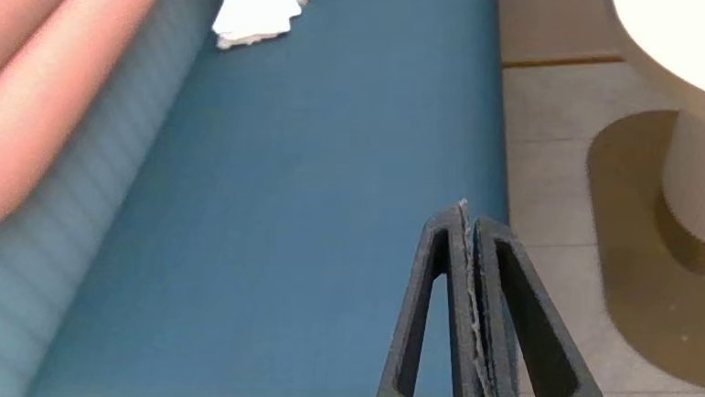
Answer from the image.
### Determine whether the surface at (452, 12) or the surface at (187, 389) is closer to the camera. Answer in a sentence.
Measured from the camera, the closer of the surface at (452, 12) and the surface at (187, 389) is the surface at (187, 389).

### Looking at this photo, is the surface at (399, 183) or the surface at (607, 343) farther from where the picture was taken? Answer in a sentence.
Of the surface at (399, 183) and the surface at (607, 343), the more distant from the viewpoint is the surface at (607, 343).

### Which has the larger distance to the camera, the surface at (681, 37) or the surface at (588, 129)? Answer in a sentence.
Of the surface at (681, 37) and the surface at (588, 129), the more distant from the viewpoint is the surface at (588, 129).

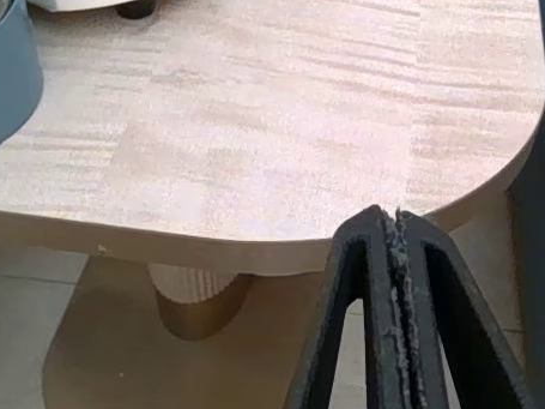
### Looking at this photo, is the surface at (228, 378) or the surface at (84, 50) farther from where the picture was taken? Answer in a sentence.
Of the surface at (228, 378) and the surface at (84, 50), the more distant from the viewpoint is the surface at (228, 378).

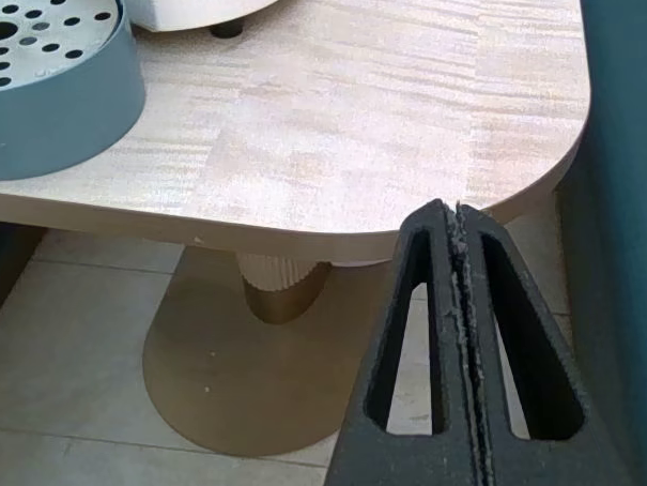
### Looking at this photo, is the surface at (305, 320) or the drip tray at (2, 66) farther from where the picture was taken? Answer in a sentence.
Of the surface at (305, 320) and the drip tray at (2, 66), the more distant from the viewpoint is the surface at (305, 320).

